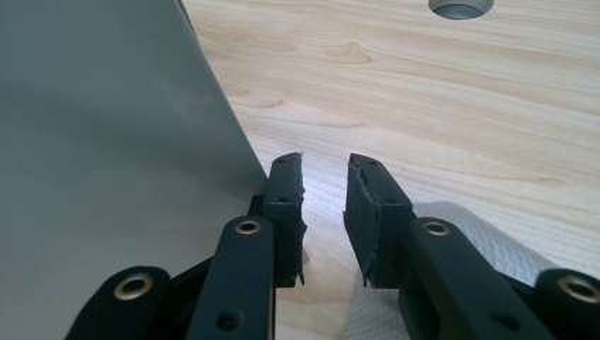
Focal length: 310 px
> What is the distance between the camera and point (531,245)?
6.0 in.
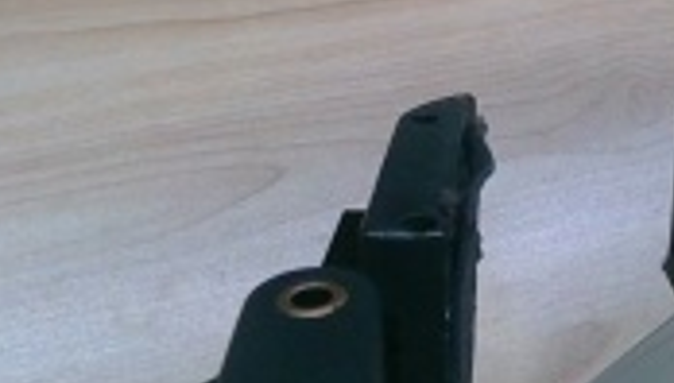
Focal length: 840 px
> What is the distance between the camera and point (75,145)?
8.7 in.
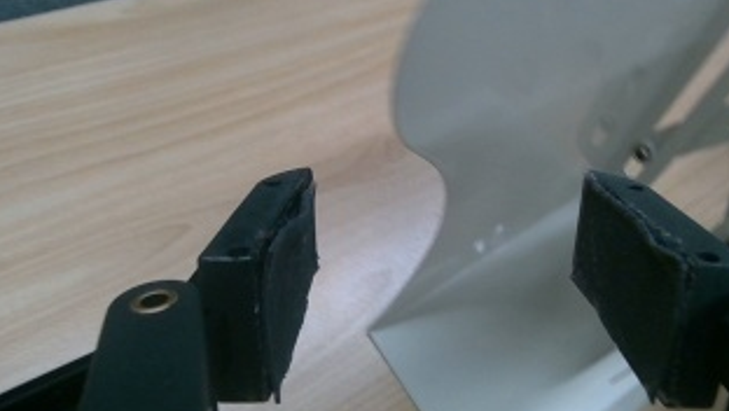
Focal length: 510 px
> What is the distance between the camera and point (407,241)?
9.1 in.
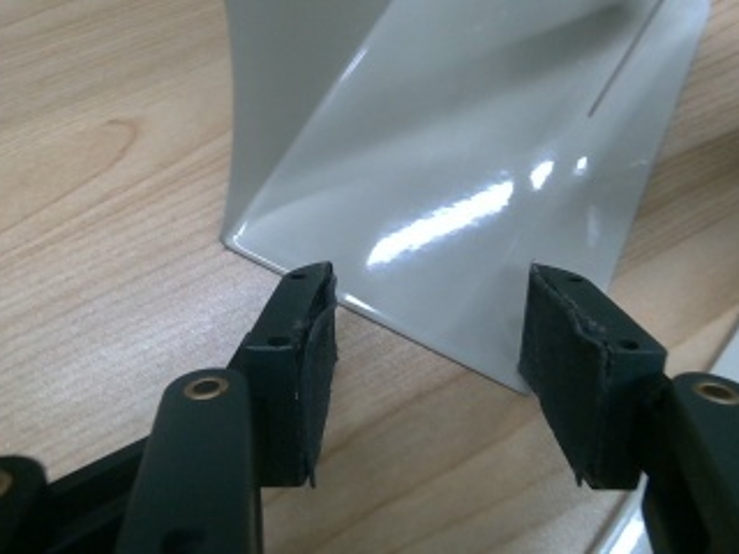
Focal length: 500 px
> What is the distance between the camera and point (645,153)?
5.1 in.
